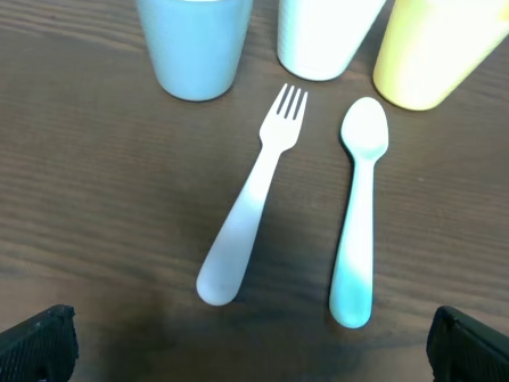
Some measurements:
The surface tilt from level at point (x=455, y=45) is 80 deg.
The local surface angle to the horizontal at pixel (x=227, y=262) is 3 deg.
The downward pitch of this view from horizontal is 57 deg.
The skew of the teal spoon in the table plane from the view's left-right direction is 80 deg.
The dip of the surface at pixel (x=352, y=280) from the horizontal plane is 3 deg.
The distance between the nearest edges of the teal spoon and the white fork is 27 mm.
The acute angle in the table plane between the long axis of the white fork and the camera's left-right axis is 70 deg.
